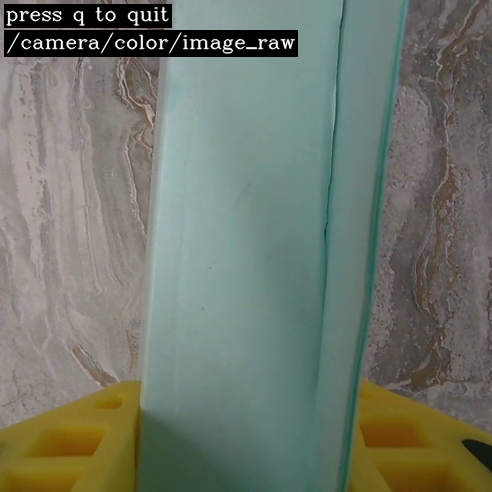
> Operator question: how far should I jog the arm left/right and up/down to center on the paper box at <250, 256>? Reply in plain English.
Go 5 mm right and 38 mm up.
